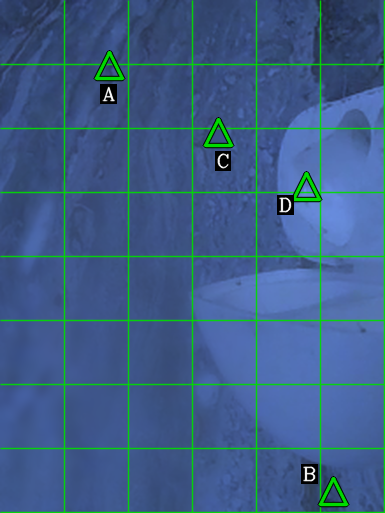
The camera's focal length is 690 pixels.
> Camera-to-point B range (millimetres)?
209 mm
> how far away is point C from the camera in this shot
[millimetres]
259 mm
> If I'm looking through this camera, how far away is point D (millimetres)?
87 mm
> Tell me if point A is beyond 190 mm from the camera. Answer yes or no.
Yes
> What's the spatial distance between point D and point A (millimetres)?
235 mm
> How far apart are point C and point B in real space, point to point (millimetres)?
131 mm
